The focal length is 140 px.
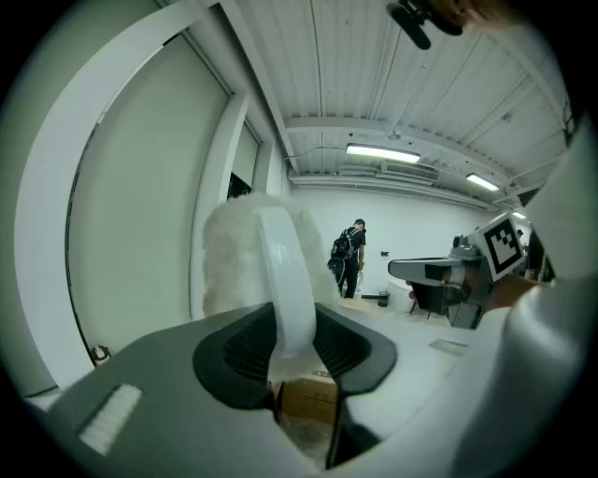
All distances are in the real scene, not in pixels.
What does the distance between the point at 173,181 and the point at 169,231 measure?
32.5 centimetres

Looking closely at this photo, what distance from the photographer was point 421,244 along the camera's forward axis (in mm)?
2776

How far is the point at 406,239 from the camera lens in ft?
9.28

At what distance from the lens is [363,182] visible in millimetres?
2663

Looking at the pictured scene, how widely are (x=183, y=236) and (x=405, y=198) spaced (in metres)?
4.12

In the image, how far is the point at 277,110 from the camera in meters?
1.34

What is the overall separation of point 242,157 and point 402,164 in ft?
8.88

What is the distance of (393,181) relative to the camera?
2458mm

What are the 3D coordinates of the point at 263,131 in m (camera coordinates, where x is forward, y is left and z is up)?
(1.587, 0.431, 1.414)

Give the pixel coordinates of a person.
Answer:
(355, 252)

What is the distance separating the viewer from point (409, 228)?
2835 mm

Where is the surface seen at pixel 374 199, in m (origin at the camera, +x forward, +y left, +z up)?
(2.987, -1.810, 0.892)

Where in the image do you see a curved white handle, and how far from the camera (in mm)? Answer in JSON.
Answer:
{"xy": [285, 280], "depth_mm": 88}

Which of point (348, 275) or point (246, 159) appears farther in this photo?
point (348, 275)

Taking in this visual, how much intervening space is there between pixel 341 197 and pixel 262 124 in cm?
226.1

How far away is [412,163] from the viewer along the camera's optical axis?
2.04 m

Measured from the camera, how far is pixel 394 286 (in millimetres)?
2454

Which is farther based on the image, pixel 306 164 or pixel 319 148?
pixel 306 164

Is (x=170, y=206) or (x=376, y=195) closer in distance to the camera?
(x=170, y=206)
